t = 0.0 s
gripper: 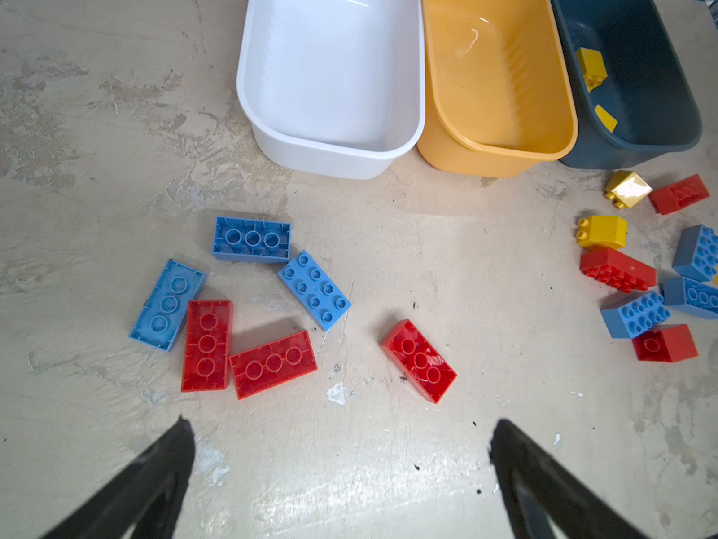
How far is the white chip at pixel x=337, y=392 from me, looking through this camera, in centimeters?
I'd estimate 26.9 centimetres.

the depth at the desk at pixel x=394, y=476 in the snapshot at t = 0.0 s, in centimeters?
26.7 centimetres, roughly.

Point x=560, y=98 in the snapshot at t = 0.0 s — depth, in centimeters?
Point x=560, y=98 in the snapshot at t = 0.0 s sits about 32.9 centimetres away.

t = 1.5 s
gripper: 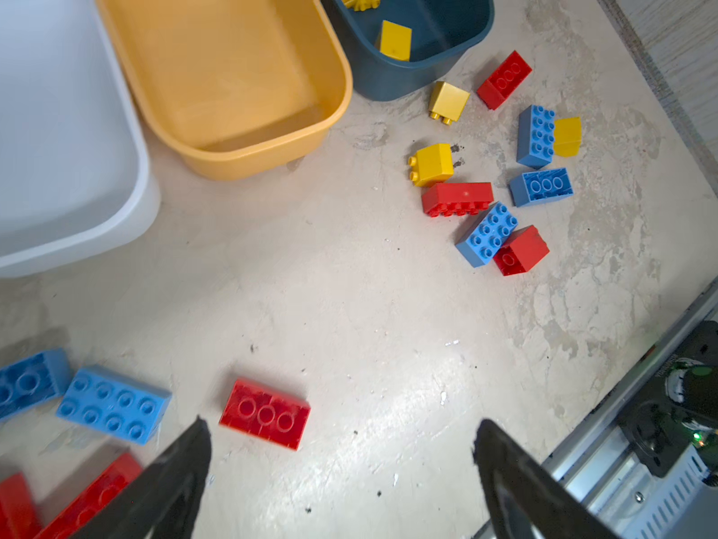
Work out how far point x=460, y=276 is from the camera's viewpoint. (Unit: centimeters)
I'd estimate 32.7 centimetres.

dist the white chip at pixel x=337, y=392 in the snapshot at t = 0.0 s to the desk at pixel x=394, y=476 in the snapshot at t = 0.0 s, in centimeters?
I get 8.3 centimetres.

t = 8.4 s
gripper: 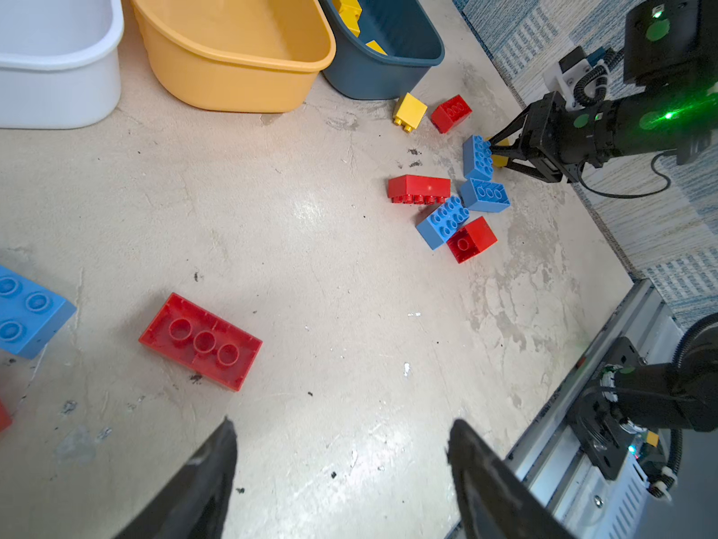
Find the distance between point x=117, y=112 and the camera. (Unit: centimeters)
I'd estimate 22.5 centimetres.

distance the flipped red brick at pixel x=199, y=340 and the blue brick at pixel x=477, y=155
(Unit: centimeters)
About 39.3 centimetres.

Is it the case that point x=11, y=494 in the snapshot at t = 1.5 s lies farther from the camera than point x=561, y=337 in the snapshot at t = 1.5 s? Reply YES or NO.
NO.

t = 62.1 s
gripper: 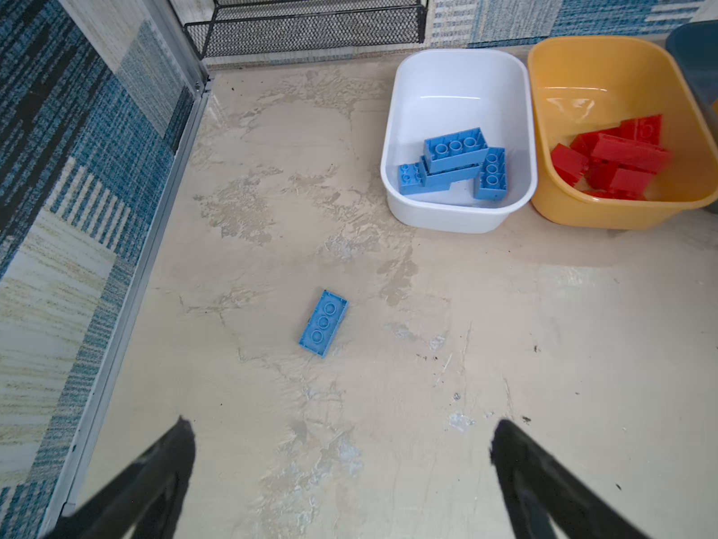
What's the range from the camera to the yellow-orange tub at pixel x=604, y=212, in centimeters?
32.2 centimetres.

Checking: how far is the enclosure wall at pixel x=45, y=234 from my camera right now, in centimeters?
Maybe 31.6 centimetres.

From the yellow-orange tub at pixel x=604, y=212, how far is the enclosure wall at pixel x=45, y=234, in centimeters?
Around 60.0 centimetres.

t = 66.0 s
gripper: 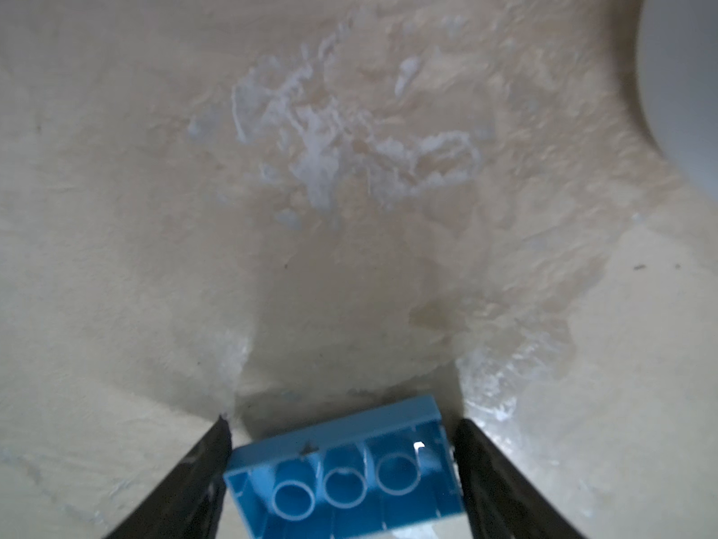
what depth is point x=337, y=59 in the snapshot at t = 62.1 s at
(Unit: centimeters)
I'd estimate 52.2 centimetres.

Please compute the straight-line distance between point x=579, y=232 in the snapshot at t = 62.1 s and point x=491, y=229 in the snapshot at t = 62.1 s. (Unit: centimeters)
~10.6 centimetres

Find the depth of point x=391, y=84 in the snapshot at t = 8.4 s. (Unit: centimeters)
Estimated at 35.6 centimetres.

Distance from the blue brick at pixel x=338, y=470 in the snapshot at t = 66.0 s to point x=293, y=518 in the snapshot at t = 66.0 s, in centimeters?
2.0 centimetres or so.

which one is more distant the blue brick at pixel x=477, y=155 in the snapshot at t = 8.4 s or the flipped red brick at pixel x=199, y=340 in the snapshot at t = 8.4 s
My answer is the blue brick.

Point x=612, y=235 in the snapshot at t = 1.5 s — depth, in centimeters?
Depth: 39.5 centimetres.

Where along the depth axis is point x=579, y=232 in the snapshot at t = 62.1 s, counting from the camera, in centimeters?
Approximately 36.6 centimetres.

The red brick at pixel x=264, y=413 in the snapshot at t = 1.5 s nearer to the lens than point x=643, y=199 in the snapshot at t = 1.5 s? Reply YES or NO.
YES.

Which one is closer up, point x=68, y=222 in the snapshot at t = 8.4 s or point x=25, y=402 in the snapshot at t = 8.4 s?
The closer one is point x=25, y=402 in the snapshot at t = 8.4 s.

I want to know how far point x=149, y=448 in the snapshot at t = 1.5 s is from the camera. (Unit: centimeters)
Estimated at 23.0 centimetres.

